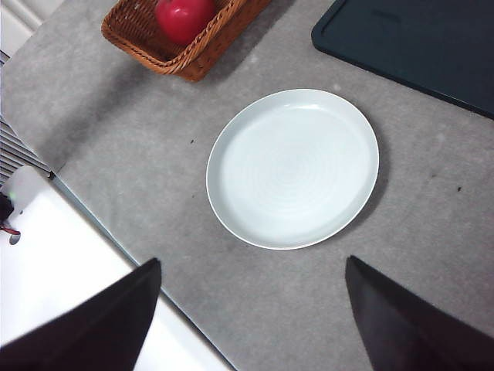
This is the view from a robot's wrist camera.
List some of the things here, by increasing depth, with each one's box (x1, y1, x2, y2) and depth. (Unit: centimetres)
1. black tray: [312, 0, 494, 118]; 37.1 cm
2. white plate: [206, 90, 379, 250]; 37.9 cm
3. red apple: [154, 0, 215, 46]; 45.7 cm
4. brown wicker basket: [101, 0, 271, 81]; 52.4 cm

